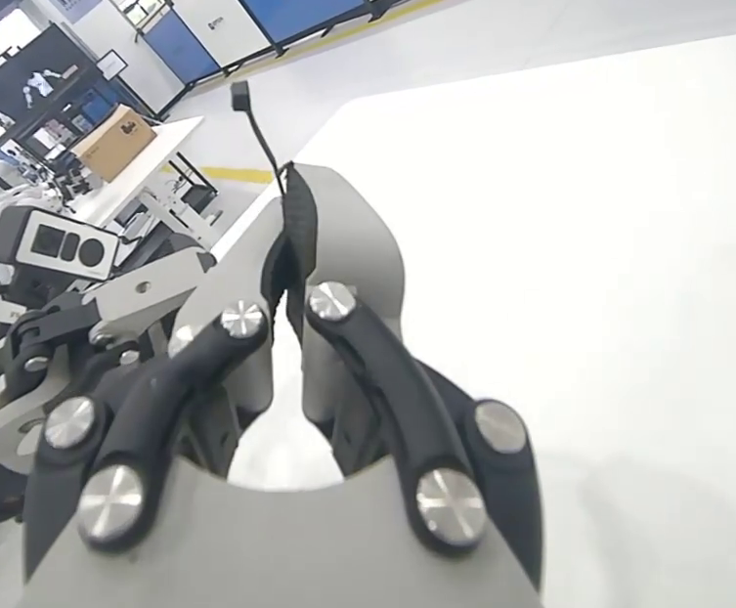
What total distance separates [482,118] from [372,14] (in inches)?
113.91

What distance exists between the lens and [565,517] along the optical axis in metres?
0.26

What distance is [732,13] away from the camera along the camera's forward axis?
3.900ft

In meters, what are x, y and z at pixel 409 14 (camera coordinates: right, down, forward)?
(0.272, -1.729, 2.378)

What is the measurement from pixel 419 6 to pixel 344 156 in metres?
2.41

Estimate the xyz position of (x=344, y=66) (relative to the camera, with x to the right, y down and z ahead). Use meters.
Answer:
(-0.117, -1.449, 2.451)

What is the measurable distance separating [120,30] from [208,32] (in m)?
1.26

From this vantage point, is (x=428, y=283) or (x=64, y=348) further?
(x=428, y=283)

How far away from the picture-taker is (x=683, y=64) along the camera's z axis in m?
0.36

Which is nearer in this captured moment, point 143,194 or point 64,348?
point 64,348

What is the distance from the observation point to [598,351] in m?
0.29

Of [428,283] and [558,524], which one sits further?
[428,283]

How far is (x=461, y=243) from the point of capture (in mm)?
382

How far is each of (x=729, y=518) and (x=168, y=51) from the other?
18.315 ft

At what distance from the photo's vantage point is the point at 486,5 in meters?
1.93

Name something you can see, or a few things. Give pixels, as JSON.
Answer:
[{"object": "zip tie", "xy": [261, 132]}]

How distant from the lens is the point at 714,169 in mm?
304

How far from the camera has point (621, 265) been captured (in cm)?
30.4
